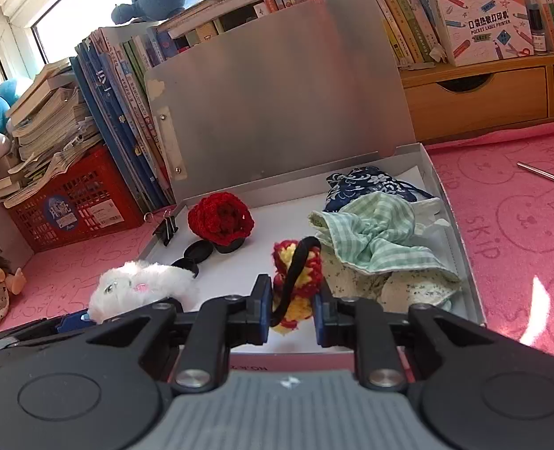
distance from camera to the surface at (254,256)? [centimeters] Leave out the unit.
32.0
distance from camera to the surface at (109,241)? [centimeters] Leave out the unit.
49.6
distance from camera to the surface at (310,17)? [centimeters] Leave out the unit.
31.4
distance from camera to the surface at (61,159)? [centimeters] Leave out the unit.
35.8
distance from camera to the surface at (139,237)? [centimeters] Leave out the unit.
46.3
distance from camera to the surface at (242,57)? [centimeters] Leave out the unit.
35.6
